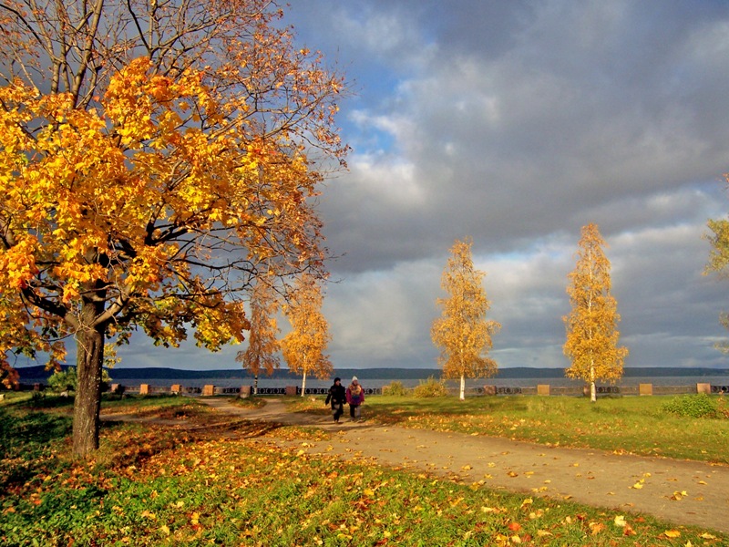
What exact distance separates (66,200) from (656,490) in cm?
1158

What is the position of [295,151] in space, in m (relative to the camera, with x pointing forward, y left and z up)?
(13.88, 1.74, 3.07)

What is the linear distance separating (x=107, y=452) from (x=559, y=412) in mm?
17956

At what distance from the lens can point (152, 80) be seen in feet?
36.0

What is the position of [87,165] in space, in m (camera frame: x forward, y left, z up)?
(10.24, 5.16, 2.01)

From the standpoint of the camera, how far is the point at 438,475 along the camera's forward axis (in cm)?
1134

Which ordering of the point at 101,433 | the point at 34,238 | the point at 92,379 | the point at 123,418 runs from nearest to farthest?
1. the point at 34,238
2. the point at 92,379
3. the point at 101,433
4. the point at 123,418

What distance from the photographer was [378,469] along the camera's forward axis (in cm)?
1170

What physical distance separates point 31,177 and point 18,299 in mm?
5818

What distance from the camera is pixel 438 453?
565 inches

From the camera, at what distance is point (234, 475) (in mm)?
11234

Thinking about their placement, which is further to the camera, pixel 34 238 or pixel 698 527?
pixel 34 238

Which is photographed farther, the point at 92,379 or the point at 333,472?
the point at 92,379

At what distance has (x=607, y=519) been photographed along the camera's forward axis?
7.61 metres

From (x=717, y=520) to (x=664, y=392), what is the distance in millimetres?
42998

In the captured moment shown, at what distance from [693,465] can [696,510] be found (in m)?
4.61

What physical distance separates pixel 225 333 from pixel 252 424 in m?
7.03

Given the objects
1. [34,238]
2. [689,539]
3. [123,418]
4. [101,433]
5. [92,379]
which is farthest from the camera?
[123,418]

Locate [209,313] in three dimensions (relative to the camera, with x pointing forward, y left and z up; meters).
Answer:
(14.62, 4.13, -1.05)

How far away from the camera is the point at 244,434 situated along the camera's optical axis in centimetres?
1841

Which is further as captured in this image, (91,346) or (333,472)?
(91,346)

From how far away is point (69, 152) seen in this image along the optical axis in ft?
33.8

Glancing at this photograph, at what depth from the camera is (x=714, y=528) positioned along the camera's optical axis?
7312 mm
